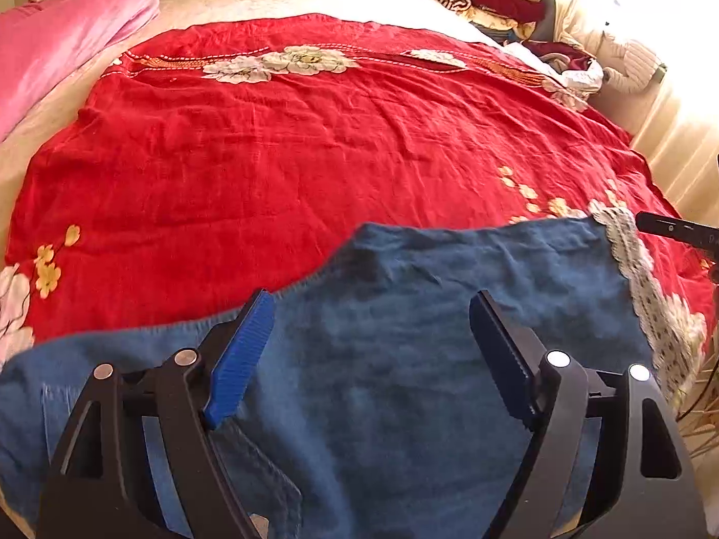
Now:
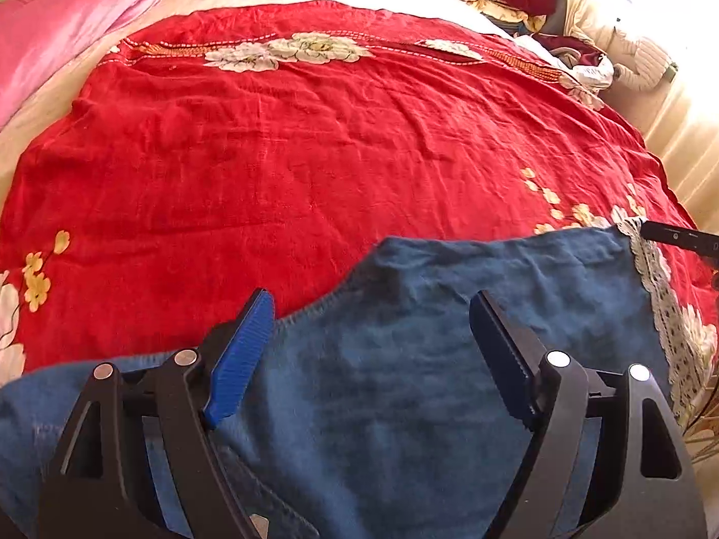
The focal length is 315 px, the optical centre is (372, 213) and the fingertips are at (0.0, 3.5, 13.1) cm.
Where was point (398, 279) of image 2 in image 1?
[374, 260]
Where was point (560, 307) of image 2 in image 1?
[532, 289]
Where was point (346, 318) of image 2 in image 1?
[327, 294]
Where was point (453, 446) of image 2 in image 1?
[428, 415]
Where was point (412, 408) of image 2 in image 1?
[387, 375]
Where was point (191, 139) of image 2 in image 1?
[191, 143]
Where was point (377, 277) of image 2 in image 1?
[355, 258]
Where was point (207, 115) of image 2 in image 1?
[206, 122]
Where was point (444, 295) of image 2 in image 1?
[418, 277]
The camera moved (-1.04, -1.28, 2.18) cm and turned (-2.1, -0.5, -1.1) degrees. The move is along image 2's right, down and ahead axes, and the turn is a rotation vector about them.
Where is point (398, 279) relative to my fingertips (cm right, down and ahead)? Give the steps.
Same point in image 1: (374, 260)
Lens distortion: small
Without the rotation = (374, 260) rotated by (2.1, 0.5, 1.1) degrees = (376, 248)
Disparity in y = 248 − 279 = -31 px
Pixels from centre = 248 − 213 = 35 px
Depth = (focal length × move down − pixels from centre × move ahead) ÷ disparity = (315 × (-1.28) − 35 × 2.18) ÷ (-31) = (-403.2 − 76.3) ÷ (-31) = -479.5 ÷ (-31) = 15.5 cm
Right of the camera = (x − centre x) × depth ÷ focal length = (398 − 372) × 15.5 ÷ 315 = 1.3 cm
Down from the camera = (y − centre y) × depth ÷ focal length = (279 − 213) × 15.5 ÷ 315 = 3.2 cm
From the fingertips = (right, down, depth) − fingertips = (1.3, 3.2, 15.5) − (0.0, 3.5, 13.1) = (1.3, -0.3, 2.4) cm
If I closed now, would that point be between the fingertips? no
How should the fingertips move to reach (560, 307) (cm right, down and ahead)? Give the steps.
Same point in image 1: (532, 289)
Lens distortion: too large to triangulate
Estimated depth ≈ 16.7 cm
Right of the camera ≈ 12.0 cm
Down from the camera ≈ 5.9 cm
From the fingertips = (right, down, depth) − fingertips = (12.0, 5.9, 16.7) − (0.0, 3.5, 13.1) = (12.0, 2.4, 3.6) cm
If I closed now, would that point be between the fingertips? no
